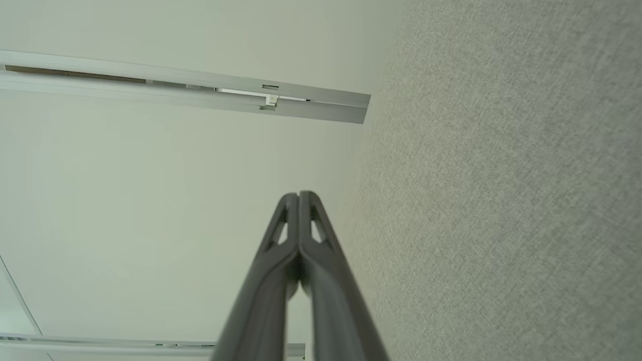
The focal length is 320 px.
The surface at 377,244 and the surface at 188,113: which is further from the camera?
the surface at 188,113

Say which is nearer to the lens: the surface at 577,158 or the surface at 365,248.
the surface at 577,158

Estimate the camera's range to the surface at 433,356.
around 23.4 cm

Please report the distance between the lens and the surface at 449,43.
around 24.9 cm

